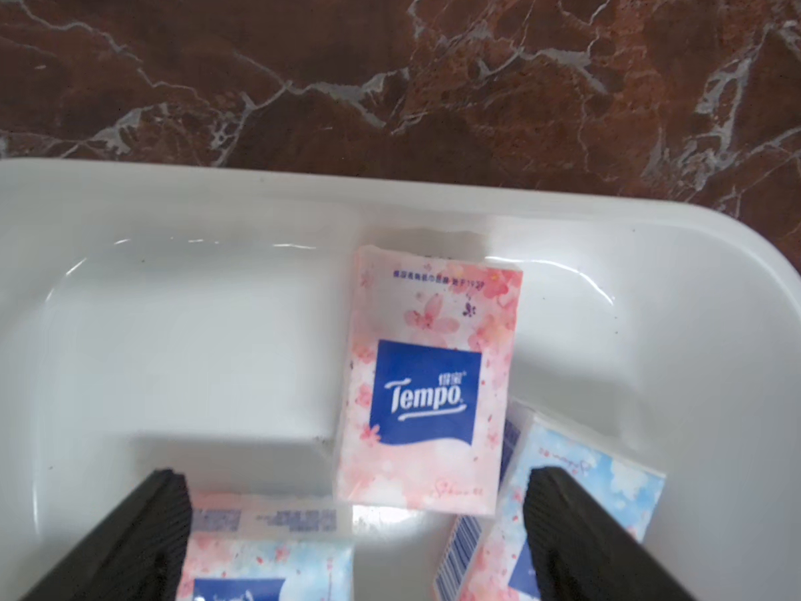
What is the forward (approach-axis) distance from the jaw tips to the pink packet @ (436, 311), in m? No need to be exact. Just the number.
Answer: 0.05
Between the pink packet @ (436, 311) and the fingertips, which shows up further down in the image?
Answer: the fingertips
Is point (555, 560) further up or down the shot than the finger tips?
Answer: down
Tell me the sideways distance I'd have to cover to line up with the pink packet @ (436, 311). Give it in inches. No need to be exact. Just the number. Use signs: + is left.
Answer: -1
